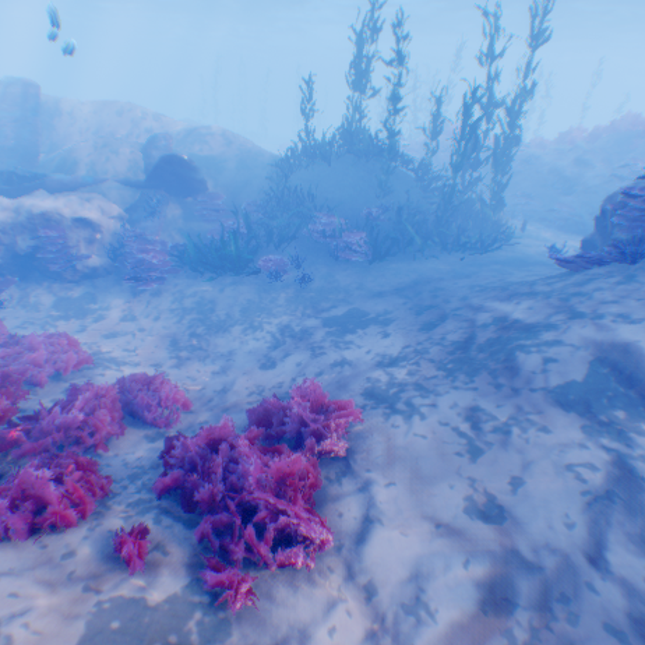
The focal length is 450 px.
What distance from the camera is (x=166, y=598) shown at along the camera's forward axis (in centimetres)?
355

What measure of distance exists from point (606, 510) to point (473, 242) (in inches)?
424

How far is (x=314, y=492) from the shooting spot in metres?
5.16

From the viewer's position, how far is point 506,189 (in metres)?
21.8

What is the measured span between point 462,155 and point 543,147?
13.6 meters

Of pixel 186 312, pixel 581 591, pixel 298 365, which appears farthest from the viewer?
pixel 186 312

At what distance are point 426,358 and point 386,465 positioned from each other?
2689mm

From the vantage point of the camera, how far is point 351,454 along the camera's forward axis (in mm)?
5819

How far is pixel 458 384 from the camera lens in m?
6.57

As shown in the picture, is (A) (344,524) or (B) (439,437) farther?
(B) (439,437)

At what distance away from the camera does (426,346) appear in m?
8.08

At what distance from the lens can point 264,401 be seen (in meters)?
6.28

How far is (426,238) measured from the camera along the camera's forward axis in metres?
13.6

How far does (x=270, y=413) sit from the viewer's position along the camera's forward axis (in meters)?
6.30

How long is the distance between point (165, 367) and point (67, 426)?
367cm

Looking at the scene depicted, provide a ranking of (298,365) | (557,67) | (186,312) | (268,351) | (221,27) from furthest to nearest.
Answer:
(557,67), (221,27), (186,312), (268,351), (298,365)

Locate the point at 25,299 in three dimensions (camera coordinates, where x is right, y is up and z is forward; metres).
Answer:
(-8.11, 0.64, 11.93)

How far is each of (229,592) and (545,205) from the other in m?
20.3

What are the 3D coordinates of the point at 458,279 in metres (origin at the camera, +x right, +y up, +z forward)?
(3.33, 1.06, 11.08)

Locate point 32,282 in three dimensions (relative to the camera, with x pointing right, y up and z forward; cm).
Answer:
(-830, 115, 1251)

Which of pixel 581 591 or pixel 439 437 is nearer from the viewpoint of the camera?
pixel 581 591

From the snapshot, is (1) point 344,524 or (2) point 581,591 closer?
(2) point 581,591

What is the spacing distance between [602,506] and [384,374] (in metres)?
3.71
